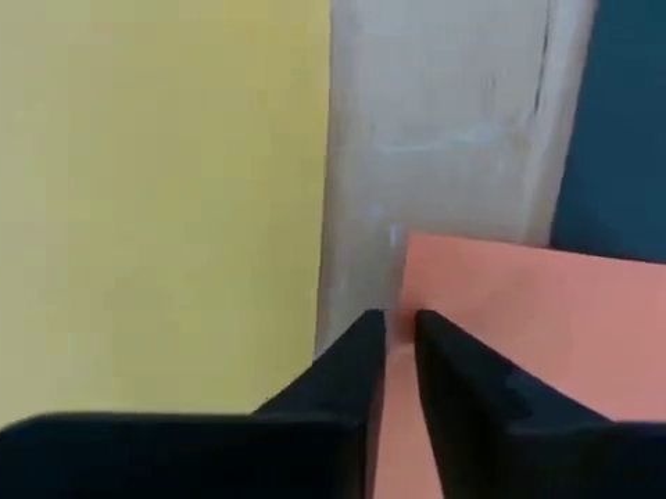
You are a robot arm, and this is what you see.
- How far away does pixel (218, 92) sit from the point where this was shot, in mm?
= 113
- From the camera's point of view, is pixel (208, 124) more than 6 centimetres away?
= yes
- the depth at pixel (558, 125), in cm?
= 11.3
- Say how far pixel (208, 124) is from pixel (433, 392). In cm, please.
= 8.3
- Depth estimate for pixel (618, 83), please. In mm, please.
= 110
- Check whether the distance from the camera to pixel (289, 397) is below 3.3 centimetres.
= no
